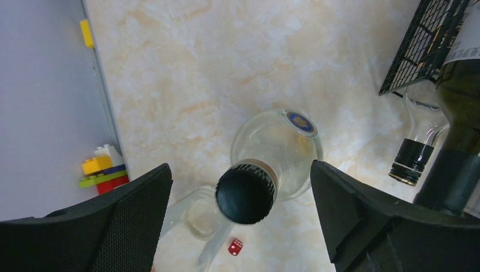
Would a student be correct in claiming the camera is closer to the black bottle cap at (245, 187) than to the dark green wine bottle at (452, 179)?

yes

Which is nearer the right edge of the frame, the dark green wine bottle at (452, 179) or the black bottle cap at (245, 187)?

the dark green wine bottle

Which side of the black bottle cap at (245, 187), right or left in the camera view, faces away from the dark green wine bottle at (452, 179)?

left

